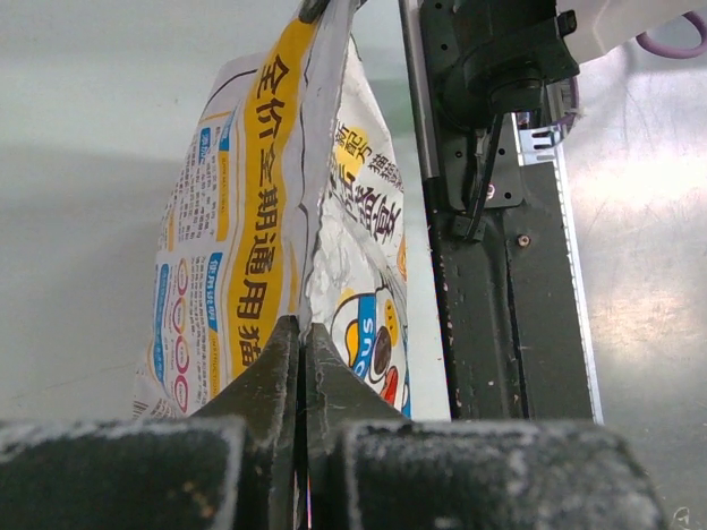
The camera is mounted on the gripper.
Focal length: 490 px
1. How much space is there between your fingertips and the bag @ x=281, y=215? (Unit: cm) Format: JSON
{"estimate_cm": 4.0}
